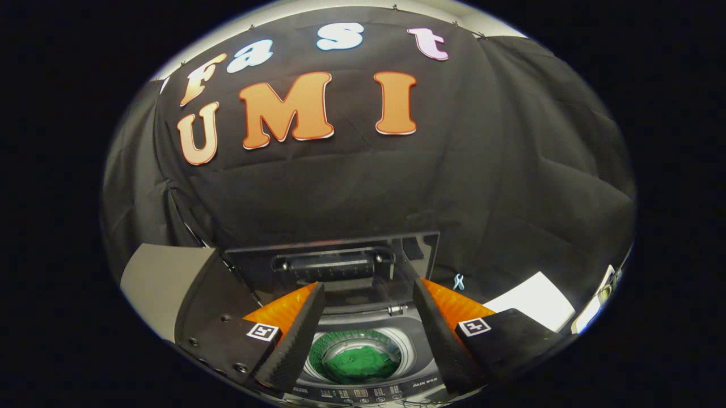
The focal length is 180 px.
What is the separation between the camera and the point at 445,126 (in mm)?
691

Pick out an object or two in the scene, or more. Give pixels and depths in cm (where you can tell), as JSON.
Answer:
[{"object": "raised lid", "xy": [334, 263], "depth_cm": 31.1}, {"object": "washing machine", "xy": [363, 391]}, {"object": "green clothes", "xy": [363, 362]}]

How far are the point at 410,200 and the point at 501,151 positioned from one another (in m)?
0.604

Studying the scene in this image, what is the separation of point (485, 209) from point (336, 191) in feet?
2.662

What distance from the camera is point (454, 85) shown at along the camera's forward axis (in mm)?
589

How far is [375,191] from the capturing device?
2.569 feet

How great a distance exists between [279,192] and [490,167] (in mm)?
1033

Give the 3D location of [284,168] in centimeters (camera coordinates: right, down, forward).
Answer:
(-33.7, -18.4, 66.4)

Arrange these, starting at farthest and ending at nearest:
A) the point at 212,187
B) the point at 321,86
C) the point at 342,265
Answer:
the point at 212,187 → the point at 321,86 → the point at 342,265

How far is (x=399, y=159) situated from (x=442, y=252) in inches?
26.65

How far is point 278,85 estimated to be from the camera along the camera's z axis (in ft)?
1.590

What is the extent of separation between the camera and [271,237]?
0.792 metres

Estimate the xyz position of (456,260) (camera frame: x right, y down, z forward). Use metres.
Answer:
(0.580, 0.398, 1.048)

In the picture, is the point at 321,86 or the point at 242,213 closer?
the point at 321,86

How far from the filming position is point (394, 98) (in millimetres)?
608

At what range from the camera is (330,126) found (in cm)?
62.4

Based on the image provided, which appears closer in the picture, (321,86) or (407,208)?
(321,86)

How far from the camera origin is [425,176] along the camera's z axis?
791mm
